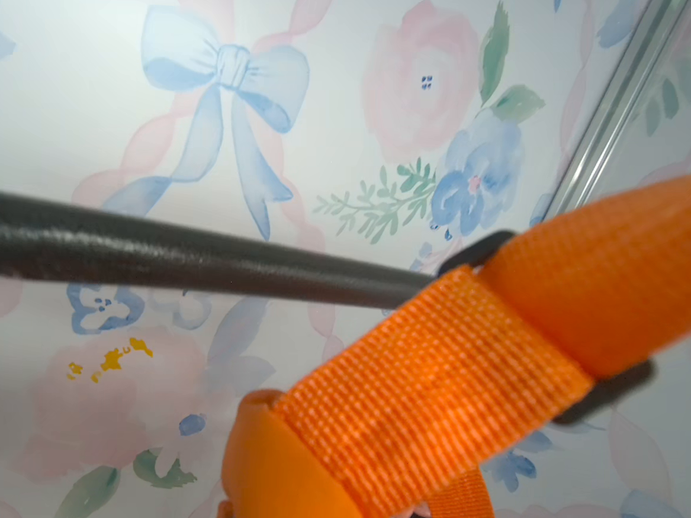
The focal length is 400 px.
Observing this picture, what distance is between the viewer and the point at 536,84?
21.70 inches

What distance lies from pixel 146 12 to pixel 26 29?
0.077 m

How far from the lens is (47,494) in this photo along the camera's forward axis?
1.013ft

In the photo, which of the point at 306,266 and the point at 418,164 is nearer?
the point at 306,266

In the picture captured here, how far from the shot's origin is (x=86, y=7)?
0.798ft

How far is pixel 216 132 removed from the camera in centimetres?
32.3

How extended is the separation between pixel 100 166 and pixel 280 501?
28.7 centimetres

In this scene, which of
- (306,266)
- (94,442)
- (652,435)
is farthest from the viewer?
(652,435)

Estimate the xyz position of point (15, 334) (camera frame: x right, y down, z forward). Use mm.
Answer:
(-256, 54, 260)

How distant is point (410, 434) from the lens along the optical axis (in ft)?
0.225

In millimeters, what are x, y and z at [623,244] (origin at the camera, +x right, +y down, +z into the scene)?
(39, -1, 68)

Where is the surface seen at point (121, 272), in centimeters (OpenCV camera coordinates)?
(-5.1, 0.3, 8.3)

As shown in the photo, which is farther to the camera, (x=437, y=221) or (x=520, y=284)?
(x=437, y=221)

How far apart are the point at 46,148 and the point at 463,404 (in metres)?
0.301

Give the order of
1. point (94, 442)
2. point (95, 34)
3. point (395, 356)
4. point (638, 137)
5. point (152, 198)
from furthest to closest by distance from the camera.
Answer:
point (638, 137) → point (94, 442) → point (152, 198) → point (95, 34) → point (395, 356)

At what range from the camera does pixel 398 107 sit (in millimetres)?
436

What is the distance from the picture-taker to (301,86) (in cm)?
36.0

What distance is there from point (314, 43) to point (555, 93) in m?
0.357

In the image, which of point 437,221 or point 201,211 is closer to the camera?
point 201,211

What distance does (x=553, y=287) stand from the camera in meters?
0.070

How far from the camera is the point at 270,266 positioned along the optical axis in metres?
0.112

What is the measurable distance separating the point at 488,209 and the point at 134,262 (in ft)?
1.811

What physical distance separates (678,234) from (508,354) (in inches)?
1.01
